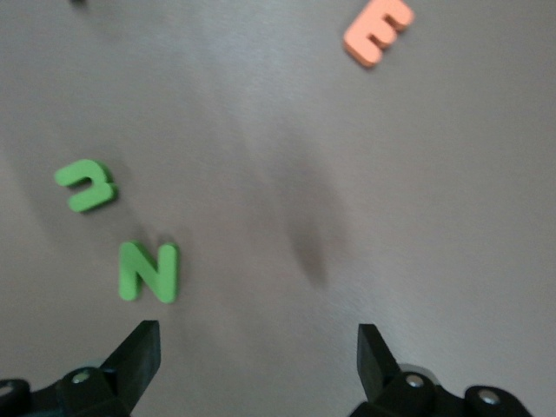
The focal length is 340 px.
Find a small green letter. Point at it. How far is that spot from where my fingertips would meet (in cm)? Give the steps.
Where the fingertips would meet: pixel (259, 339), depth ≈ 16.4 cm
Small green letter: pixel (102, 191), depth ≈ 17.4 cm
Forward = object depth − fingertip depth = 17.4 − 16.4 = 1.0 cm
Right of the fingertips ≈ -8.2 cm
Down from the fingertips ≈ -7.3 cm
Total distance = √(forward² + right² + down²) = √(1.0² + (-8.2)² + (-7.3)²) = 11.0 cm
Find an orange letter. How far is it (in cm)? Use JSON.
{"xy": [371, 32], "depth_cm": 16.5}
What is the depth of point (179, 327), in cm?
19.2
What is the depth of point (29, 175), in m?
0.178
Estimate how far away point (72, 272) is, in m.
0.186
